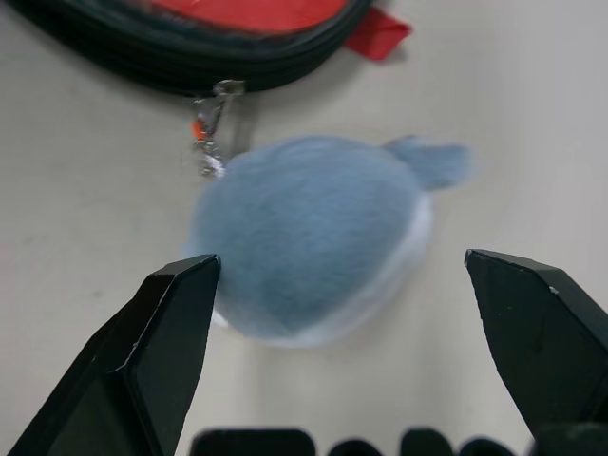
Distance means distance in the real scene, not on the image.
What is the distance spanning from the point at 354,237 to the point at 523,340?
1.82 inches

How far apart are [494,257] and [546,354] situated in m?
0.027

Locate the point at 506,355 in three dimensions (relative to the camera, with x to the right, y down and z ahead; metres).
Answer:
(0.047, 0.029, 0.086)

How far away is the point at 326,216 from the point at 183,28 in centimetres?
9.4

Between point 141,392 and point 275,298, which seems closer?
point 141,392

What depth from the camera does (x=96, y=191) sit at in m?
0.151

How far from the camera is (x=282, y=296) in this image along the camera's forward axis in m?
0.100

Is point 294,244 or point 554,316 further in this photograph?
point 294,244

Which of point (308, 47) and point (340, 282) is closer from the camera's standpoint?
point (340, 282)

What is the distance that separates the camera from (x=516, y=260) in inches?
3.46

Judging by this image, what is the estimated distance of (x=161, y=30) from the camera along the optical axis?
0.453 ft

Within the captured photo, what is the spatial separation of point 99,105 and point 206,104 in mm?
43

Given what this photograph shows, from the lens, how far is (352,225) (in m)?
0.105

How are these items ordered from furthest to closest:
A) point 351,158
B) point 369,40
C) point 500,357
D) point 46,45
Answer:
1. point 369,40
2. point 46,45
3. point 351,158
4. point 500,357

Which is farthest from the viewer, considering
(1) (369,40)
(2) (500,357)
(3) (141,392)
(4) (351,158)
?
(1) (369,40)

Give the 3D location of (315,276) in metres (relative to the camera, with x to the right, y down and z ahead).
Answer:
(0.004, 0.013, 0.101)

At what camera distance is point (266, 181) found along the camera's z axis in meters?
0.106

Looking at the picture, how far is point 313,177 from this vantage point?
107 mm

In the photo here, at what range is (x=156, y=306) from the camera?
7.0 cm

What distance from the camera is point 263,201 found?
0.340 ft

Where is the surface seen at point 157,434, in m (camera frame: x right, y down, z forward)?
(-0.025, 0.036, 0.065)

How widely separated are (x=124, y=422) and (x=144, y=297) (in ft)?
0.070
